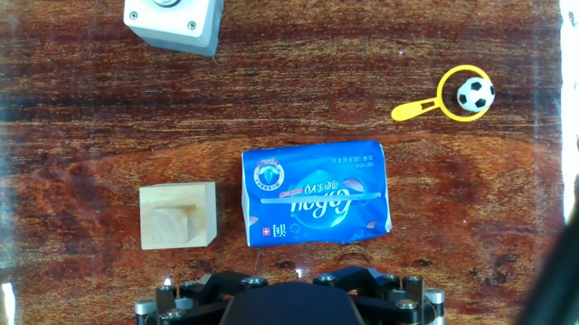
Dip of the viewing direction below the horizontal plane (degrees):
90°
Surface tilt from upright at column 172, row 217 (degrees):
78°
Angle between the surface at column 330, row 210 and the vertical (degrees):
81°
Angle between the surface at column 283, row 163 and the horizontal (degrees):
14°
